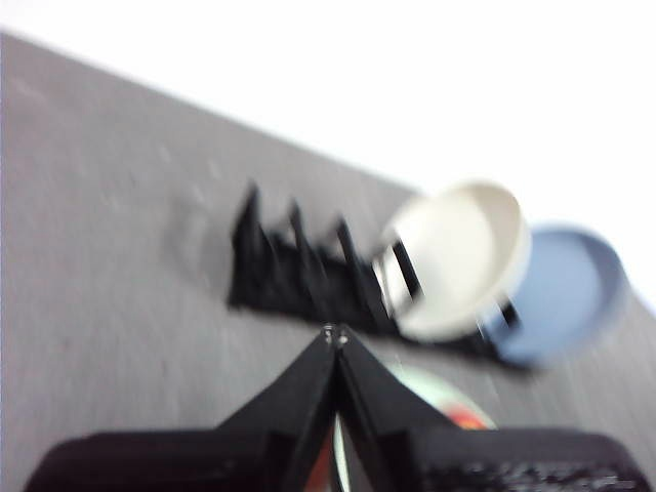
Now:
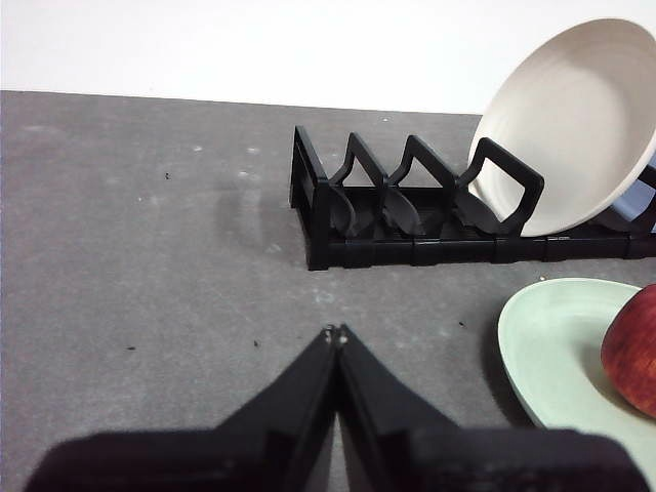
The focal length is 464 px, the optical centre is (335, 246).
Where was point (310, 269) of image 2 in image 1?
[227, 307]
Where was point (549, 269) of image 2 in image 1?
[409, 356]
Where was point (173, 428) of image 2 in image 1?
[86, 421]
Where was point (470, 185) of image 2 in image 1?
[375, 266]
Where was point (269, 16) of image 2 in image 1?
[265, 50]
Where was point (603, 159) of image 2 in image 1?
[468, 288]
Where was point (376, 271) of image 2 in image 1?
[278, 324]
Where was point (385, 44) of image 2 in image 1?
[358, 106]
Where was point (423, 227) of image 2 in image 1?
[327, 294]
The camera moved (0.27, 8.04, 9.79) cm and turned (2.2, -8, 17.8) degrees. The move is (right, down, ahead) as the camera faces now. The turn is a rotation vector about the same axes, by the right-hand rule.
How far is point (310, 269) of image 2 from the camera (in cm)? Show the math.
Same point in image 1: (227, 307)
Lens distortion: small
With the camera's turn undone = (227, 307) rotated by (-2.2, 8, -17.8) degrees = (318, 344)
Shift in y = 344 - 269 = 75 px
Pixels from centre = 344 - 246 = 98 px
Depth = (focal length × move down - pixels from centre × move ahead) / shift = (464 × 8.04 - 98 × 9.79) / 75 = (3730.56 - 959.42) / 75 = 2771.14 / 75 = 36.9 cm
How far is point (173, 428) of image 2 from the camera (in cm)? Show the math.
Same point in image 1: (86, 421)
Lens distortion: small
With the camera's turn undone = (86, 421) rotated by (-2.2, 8, -17.8) degrees = (224, 487)
Shift in y = 487 - 428 = 59 px
Pixels from centre = 487 - 246 = 241 px
Depth = (focal length × move down - pixels from centre × move ahead) / shift = (464 × 8.04 - 241 × 9.79) / 59 = (3730.56 - 2359.39) / 59 = 1371.17 / 59 = 23.2 cm
